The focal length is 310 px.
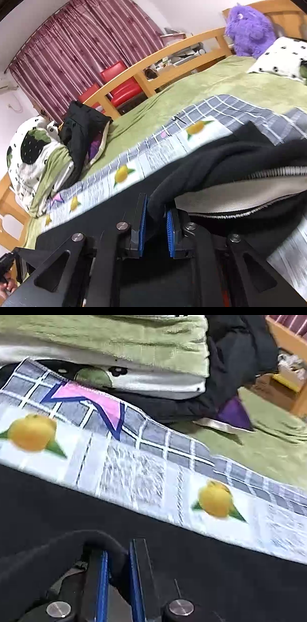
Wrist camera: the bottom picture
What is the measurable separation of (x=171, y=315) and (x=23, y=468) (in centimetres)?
30.7

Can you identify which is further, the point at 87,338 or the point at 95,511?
the point at 87,338

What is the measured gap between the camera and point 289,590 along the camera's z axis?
0.326 meters

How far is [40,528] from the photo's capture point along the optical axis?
253 millimetres

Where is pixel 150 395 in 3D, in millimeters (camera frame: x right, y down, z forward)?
(-3, -115, 478)

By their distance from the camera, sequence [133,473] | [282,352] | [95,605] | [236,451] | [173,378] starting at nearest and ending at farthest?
[95,605] < [133,473] < [173,378] < [236,451] < [282,352]

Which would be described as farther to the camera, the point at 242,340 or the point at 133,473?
the point at 242,340

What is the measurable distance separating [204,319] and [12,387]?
332 millimetres

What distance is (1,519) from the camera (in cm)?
24.0

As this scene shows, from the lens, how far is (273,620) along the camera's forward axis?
285mm

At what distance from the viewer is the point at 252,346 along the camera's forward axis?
1.960ft

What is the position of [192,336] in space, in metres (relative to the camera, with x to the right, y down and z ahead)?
(0.066, -0.209, 0.456)

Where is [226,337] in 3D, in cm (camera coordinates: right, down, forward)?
(15.8, -27.1, 59.1)

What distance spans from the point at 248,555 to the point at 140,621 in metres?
0.296

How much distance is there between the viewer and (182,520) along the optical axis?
1.142ft

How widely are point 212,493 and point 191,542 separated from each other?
0.105m

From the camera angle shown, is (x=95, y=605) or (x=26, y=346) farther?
(x=26, y=346)

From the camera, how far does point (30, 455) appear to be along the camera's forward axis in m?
0.315

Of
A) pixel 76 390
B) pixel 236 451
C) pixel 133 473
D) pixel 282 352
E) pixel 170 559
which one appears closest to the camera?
pixel 170 559

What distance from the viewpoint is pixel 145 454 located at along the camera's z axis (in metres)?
0.405

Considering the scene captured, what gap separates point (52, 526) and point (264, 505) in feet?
1.041

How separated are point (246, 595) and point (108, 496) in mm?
184

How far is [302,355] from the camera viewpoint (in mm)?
849
